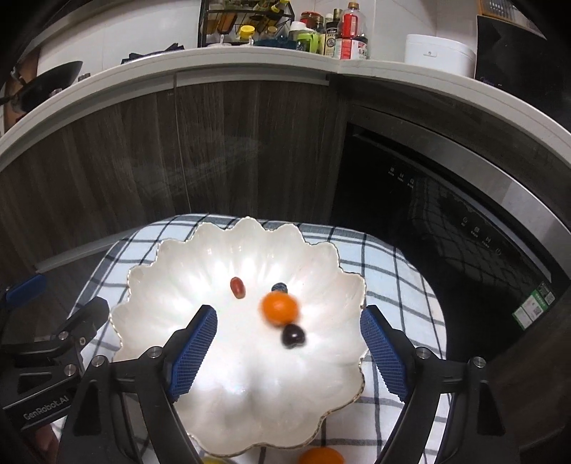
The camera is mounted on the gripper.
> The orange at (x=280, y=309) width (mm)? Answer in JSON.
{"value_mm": 41}
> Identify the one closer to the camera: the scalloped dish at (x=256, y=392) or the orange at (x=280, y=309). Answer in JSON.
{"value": "scalloped dish"}
